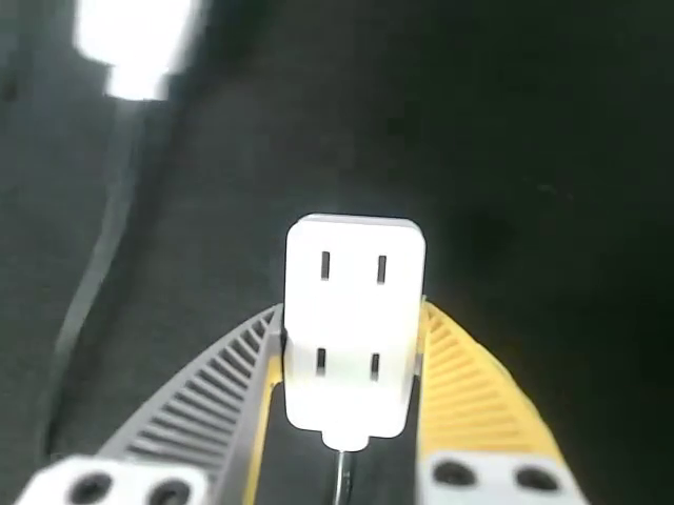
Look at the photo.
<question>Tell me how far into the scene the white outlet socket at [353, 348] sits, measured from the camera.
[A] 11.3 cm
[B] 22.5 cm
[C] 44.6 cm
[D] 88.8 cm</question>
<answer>[A] 11.3 cm</answer>
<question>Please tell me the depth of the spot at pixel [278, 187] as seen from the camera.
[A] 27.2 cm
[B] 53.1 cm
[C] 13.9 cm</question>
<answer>[C] 13.9 cm</answer>
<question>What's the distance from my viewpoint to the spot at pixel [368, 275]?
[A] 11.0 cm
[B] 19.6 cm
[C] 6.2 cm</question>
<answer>[A] 11.0 cm</answer>
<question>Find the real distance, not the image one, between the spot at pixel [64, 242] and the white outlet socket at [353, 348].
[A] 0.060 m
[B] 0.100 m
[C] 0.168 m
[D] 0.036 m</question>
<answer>[B] 0.100 m</answer>
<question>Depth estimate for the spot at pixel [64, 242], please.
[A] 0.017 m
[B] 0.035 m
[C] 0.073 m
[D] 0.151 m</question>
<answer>[D] 0.151 m</answer>
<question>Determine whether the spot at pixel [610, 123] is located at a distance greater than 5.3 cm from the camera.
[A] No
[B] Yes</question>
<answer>[B] Yes</answer>
